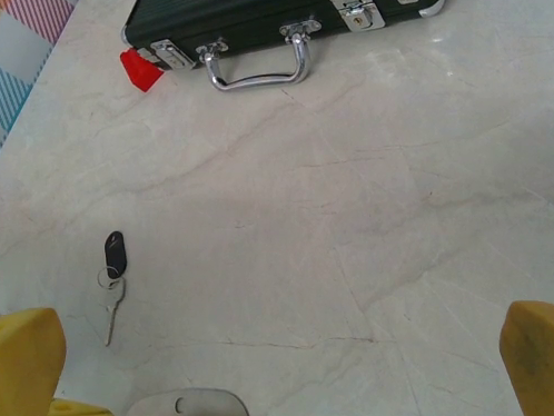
[request] Would it be a mistake to describe the key seen at (115, 296) as being to the left of the handle seen at (295, 35) in this photo? Answer in JSON.
[reply] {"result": "no"}
[request] If a scanner read this picture from top to bottom, which of the handle seen at (295, 35) or the key seen at (115, 296) would get scanned last? Answer in JSON.
[reply] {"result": "the key"}
[request] Of the key seen at (115, 296) and the handle seen at (295, 35), how many sit further right in the photo than the handle seen at (295, 35): none or one? Answer in JSON.
[reply] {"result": "none"}
